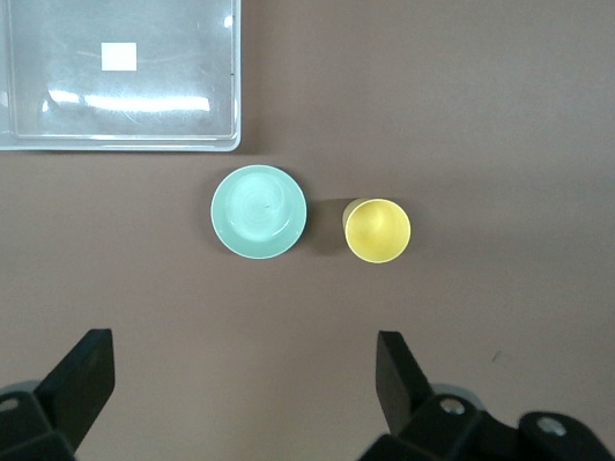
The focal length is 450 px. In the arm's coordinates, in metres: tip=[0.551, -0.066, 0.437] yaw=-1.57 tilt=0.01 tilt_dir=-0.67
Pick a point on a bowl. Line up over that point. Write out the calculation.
Bowl: pixel (258, 212)
Spot straight below the gripper: (263, 209)
Offset right in the picture ≈ -0.007 m
Offset up in the picture ≈ -0.003 m
Picture right, in the arm's axes = (cos(yaw), sin(yaw)) = (cos(-1.57), sin(-1.57)) = (0.001, -1.000)
Picture up, in the arm's axes = (-sin(yaw), cos(yaw)) = (1.000, 0.001)
Move = offset right × picture right + offset up × picture up = -0.007 × (0.001, -1.000) + (-0.003) × (1.000, 0.001) = (-0.003, 0.007) m
New position = tip + move = (0.551, -0.066) + (-0.003, 0.007) = (0.548, -0.059) m
Distance to move = √((-0.003)² + 0.007²) = 0.008 m
Lined up before the move (within 0.02 m)? 0.008 < 0.02, so yes
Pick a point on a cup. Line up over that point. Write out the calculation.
Cup: pixel (377, 231)
Spot straight below the gripper: (263, 209)
Offset right in the picture ≈ 0.143 m
Offset up in the picture ≈ -0.026 m
Picture right, in the arm's axes = (cos(yaw), sin(yaw)) = (cos(-1.57), sin(-1.57)) = (0.001, -1.000)
Picture up, in the arm's axes = (-sin(yaw), cos(yaw)) = (1.000, 0.001)
Move = offset right × picture right + offset up × picture up = 0.143 × (0.001, -1.000) + (-0.026) × (1.000, 0.001) = (-0.026, -0.143) m
New position = tip + move = (0.551, -0.066) + (-0.026, -0.143) = (0.525, -0.209) m
Distance to move = √((-0.026)² + (-0.143)²) = 0.145 m
Lined up before the move (within 0.02 m)? 0.145 ≥ 0.02, so no
